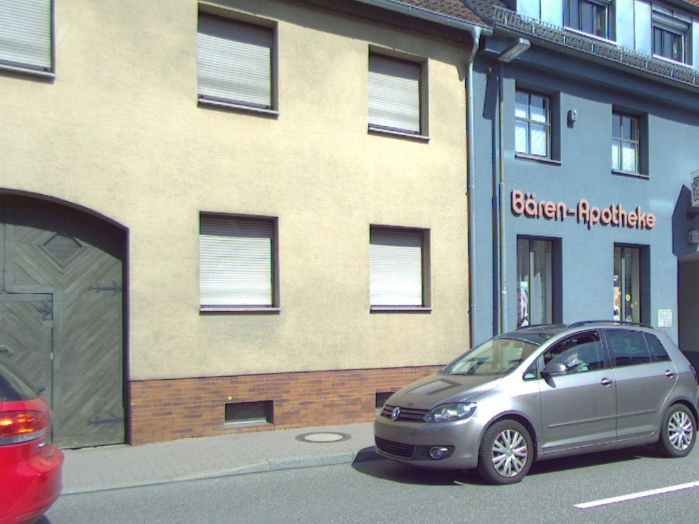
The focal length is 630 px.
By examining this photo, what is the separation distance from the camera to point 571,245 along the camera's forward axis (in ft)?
37.6

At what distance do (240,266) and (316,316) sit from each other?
125cm

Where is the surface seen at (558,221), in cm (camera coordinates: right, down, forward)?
(389, -73, 1143)

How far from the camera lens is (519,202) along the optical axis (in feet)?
35.9

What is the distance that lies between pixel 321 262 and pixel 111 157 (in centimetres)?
298

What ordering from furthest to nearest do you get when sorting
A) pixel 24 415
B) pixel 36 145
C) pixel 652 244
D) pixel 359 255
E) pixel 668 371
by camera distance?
pixel 652 244 → pixel 359 255 → pixel 36 145 → pixel 668 371 → pixel 24 415

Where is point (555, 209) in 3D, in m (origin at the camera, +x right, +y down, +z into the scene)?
(3.78, -0.94, 11.32)

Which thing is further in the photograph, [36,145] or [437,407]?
[36,145]

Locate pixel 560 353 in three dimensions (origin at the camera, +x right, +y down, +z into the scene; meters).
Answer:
(2.42, 1.01, 6.97)

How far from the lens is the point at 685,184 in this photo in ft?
42.3

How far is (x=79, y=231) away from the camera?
27.7 ft

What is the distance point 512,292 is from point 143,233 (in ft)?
19.5

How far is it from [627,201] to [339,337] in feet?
22.0

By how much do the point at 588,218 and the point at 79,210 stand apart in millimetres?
8526

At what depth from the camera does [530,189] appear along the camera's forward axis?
36.5 ft

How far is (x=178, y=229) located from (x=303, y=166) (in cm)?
196

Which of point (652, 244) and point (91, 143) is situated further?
point (652, 244)

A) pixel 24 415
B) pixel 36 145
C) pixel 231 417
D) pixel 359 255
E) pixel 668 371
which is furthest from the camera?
pixel 359 255

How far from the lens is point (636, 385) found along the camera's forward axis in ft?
22.2

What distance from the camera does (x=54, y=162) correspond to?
26.4 ft

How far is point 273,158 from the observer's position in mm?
9196

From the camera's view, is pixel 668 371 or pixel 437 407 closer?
pixel 437 407

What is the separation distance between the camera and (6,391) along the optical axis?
4068 millimetres
